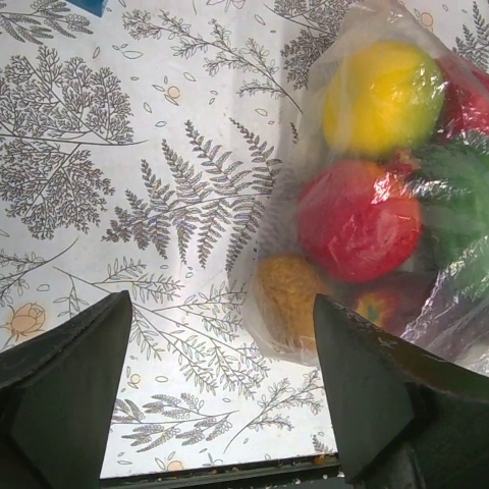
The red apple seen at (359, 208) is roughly 63 mm across.
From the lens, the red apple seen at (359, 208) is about 228 mm away.
